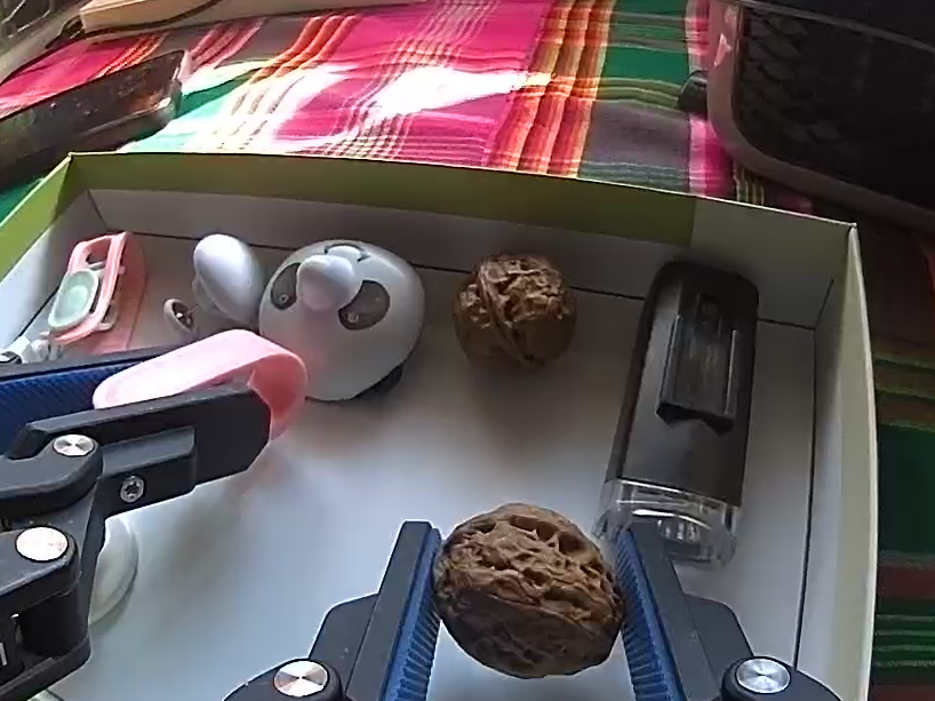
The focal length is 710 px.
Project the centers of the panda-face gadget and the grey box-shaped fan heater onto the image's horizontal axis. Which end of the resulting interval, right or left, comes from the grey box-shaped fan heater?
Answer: right
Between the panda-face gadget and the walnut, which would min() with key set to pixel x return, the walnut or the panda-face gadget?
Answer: the panda-face gadget
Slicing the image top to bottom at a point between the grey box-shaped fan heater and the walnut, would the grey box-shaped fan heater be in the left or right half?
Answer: right
